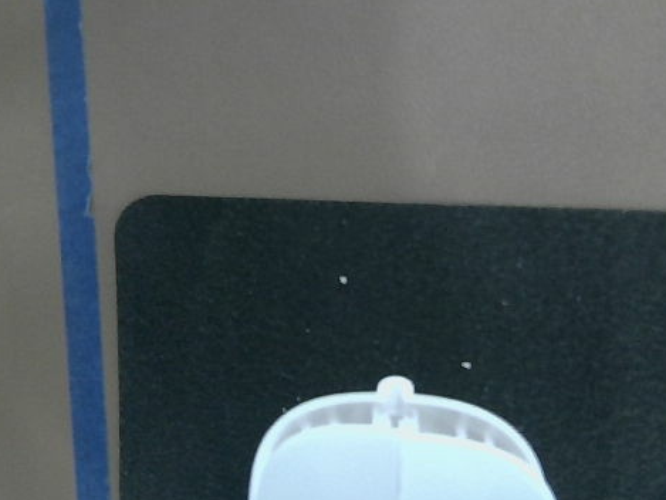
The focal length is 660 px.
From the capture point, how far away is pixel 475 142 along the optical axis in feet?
0.493

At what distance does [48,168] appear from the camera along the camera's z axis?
17.1 centimetres

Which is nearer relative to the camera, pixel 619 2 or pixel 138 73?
pixel 619 2

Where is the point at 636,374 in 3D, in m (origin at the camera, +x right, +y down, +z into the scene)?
(0.070, 0.029, 0.150)

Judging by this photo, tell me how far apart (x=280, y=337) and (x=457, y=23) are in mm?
85

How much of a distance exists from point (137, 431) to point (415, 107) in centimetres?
11.0

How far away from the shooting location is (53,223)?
0.565 ft

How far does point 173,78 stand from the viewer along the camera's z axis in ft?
0.531

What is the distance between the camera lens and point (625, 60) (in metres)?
0.142

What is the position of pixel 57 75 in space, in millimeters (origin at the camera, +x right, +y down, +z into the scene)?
(-69, -44, 167)

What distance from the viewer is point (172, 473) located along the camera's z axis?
0.175 metres

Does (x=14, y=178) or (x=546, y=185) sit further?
(x=14, y=178)

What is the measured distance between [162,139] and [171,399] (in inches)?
2.63

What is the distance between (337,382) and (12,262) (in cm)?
9.2

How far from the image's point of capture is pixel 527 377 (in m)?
0.154

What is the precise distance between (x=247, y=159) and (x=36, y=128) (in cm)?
5.7

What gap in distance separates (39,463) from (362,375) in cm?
9.5

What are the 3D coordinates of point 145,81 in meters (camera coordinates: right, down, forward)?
(-0.046, -0.041, 0.163)

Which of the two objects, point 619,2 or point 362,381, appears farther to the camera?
point 362,381

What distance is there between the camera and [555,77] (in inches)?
5.73

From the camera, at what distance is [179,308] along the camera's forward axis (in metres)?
0.169
